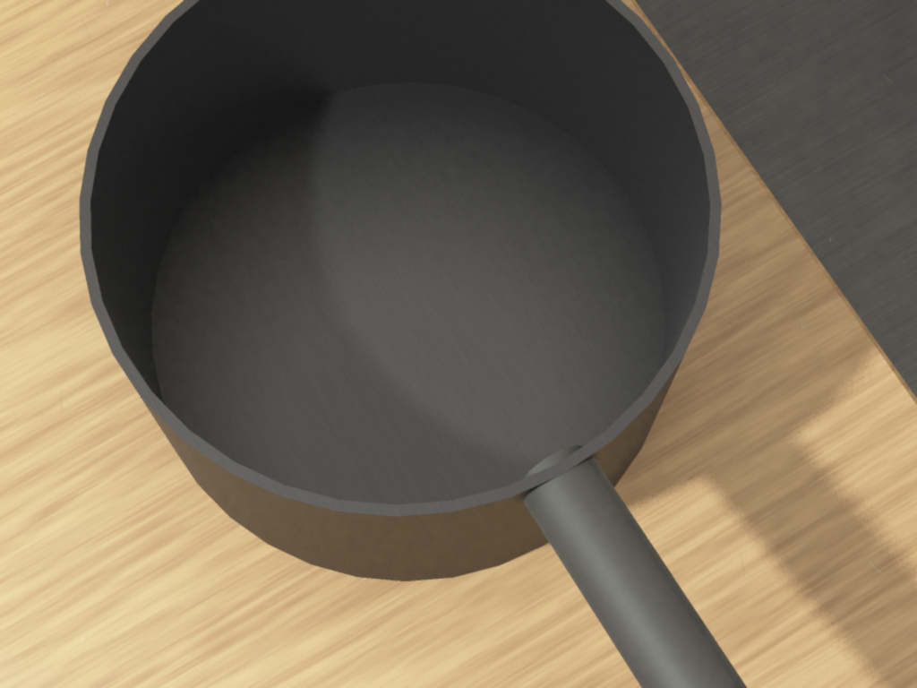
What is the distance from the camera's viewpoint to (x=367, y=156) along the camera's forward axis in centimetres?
61.6

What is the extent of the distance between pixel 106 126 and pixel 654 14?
920 millimetres

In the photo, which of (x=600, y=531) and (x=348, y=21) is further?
(x=348, y=21)

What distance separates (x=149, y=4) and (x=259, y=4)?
95 millimetres

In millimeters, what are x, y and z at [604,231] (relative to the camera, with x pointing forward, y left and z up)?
(608, -46, 35)

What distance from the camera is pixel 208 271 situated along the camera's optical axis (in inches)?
23.76

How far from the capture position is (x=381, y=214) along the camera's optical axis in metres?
0.610

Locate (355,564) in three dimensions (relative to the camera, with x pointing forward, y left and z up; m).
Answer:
(0.558, 0.030, -0.064)

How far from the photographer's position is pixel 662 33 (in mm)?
1387

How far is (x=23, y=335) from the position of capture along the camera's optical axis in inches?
23.67

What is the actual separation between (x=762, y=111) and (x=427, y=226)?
801 mm

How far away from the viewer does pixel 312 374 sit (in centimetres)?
59.3

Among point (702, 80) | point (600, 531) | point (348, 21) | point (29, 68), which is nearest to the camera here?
point (600, 531)

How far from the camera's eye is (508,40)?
1.922ft

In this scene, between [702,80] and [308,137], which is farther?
[702,80]

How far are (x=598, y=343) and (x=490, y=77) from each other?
0.092m

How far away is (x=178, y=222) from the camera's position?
0.609 metres

